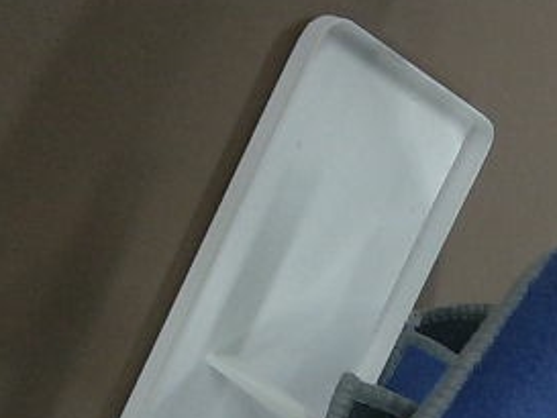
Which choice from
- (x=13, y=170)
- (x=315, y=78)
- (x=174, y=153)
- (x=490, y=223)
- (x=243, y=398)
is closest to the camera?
(x=13, y=170)

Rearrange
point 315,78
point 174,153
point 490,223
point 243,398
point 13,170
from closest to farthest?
point 13,170 < point 174,153 < point 315,78 < point 243,398 < point 490,223

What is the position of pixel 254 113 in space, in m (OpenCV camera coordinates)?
(-0.008, -0.032, 0.321)

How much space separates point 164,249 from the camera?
31.5cm

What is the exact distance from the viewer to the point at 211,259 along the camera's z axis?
329 mm

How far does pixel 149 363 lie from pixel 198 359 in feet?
0.067

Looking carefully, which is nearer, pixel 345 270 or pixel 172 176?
pixel 172 176

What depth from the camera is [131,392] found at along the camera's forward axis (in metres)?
0.325

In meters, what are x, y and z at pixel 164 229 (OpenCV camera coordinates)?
(-0.036, 0.007, 0.313)

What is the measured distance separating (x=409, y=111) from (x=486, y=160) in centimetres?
6.1

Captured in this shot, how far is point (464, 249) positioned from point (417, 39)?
0.108m

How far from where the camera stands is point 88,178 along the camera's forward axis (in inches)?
11.40

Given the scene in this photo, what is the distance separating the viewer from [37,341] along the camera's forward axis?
0.295 m

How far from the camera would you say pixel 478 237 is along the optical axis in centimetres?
42.6

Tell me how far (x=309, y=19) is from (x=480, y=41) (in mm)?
95

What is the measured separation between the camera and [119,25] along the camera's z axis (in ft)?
0.920

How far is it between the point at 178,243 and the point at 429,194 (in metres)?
0.122

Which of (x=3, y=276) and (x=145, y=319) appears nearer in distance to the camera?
(x=3, y=276)

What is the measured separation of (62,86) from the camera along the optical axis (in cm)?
27.6

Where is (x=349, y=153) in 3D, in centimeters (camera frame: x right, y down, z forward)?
(2.7, -2.1, 35.6)

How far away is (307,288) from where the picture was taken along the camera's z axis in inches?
14.29

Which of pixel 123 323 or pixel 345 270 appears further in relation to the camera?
pixel 345 270

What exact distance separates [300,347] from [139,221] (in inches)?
3.86
